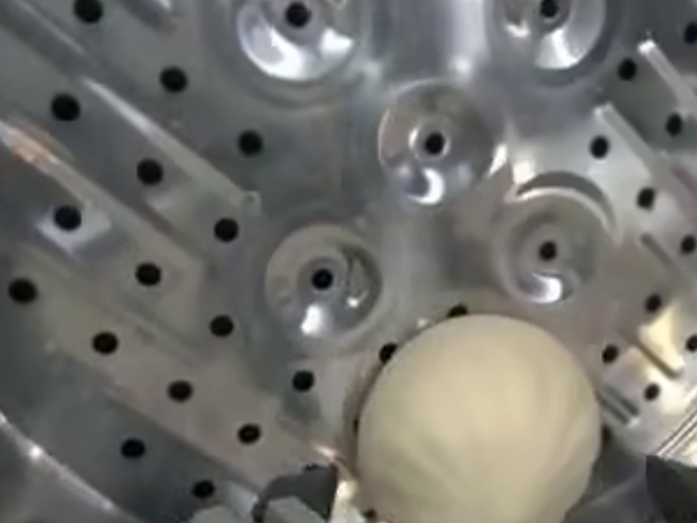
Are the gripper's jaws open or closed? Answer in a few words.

They look open.

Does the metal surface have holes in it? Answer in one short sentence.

Yes, it has many small holes.

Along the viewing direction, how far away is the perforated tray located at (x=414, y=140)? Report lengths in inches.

The depth of the perforated tray located at (x=414, y=140) is 8.9 inches.

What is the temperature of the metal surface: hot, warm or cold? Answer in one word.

Unknown

